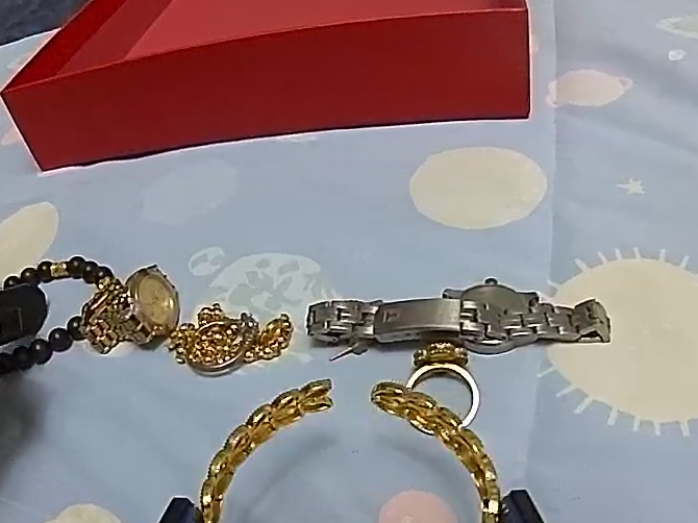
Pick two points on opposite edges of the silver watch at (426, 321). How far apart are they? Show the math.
Physical span ~ 8.7 cm
Opposite edges: (308, 334), (600, 304)
Span in the image = sqrt((600 - 308)**2 + (334 - 304)**2) = 294 px
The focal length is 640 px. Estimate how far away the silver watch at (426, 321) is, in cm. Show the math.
Distance from the camera = focal length * physical span / span in the image = 640 * 8.7 / 294 = 18.9 cm
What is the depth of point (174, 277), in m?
0.224
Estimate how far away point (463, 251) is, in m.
0.206
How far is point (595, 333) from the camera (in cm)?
17.6
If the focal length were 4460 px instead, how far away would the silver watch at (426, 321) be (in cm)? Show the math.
Distance from the camera = focal length * physical span / span in the image = 4460 * 8.7 / 294 = 132.0 cm
